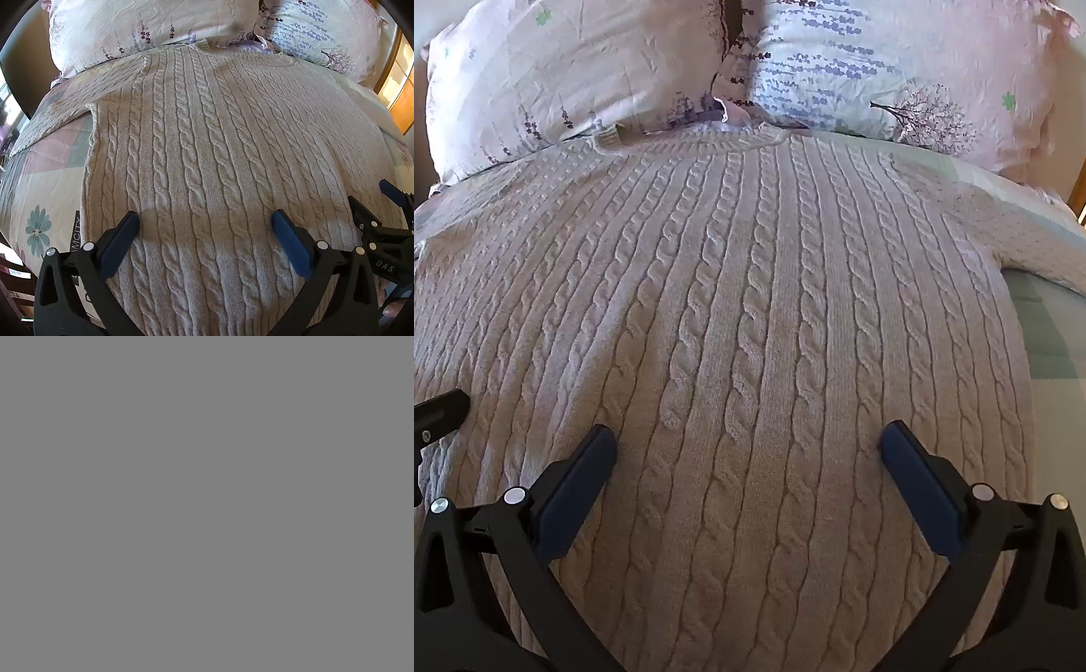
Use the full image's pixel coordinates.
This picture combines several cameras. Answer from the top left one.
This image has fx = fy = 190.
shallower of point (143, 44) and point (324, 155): Point (324, 155)
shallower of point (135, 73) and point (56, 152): Point (56, 152)
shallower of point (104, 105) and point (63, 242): Point (63, 242)
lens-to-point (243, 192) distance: 13.9cm
